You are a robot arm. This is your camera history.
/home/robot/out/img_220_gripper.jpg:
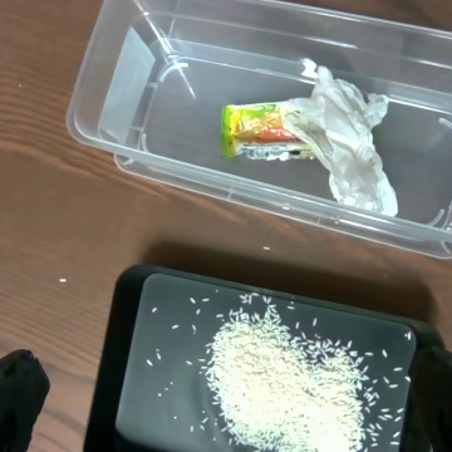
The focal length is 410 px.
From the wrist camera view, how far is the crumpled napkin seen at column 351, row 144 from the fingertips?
261 mm.
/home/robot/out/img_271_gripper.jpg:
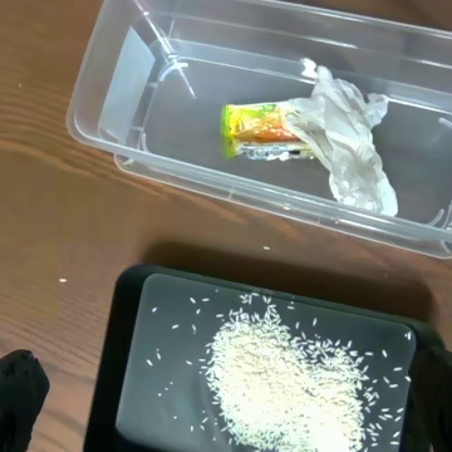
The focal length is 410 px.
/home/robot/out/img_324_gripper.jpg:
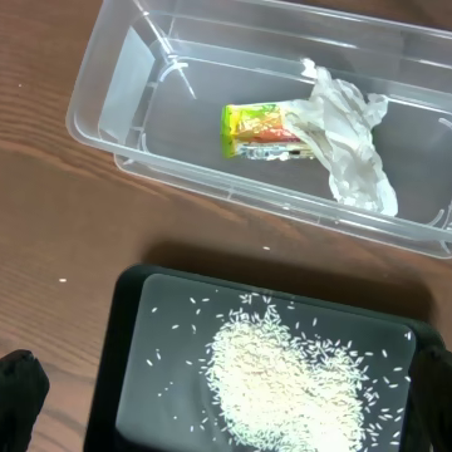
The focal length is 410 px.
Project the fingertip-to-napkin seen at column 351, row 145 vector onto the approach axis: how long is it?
244 mm.
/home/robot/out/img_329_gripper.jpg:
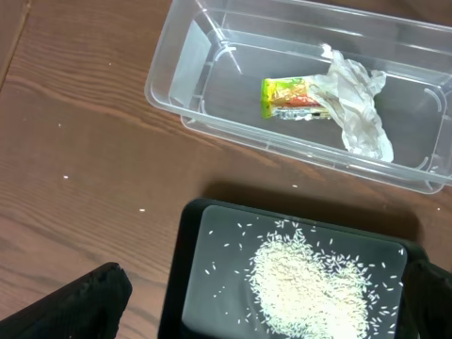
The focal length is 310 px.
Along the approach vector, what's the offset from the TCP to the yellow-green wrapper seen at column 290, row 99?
284 mm.
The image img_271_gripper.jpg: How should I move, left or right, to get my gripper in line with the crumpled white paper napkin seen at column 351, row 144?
Right.
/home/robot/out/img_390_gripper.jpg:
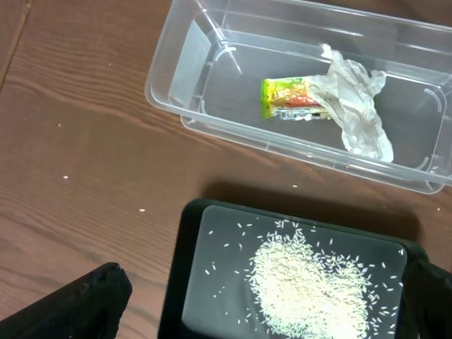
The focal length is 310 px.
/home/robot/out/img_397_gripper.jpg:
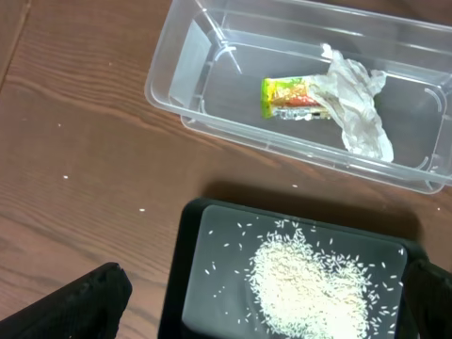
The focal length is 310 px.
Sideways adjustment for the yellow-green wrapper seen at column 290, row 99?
Right 33 mm.
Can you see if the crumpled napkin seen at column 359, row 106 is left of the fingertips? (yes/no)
No.
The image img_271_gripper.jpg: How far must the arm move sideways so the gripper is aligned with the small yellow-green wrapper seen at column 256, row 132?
Right 30 mm.
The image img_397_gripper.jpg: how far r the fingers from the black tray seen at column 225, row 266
300 mm.
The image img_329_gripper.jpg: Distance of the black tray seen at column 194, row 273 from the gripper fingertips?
318 mm.
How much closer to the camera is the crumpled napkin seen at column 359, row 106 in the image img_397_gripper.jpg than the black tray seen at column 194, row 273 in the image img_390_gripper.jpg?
67 mm.
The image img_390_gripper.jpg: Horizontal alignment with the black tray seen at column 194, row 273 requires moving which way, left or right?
Left.
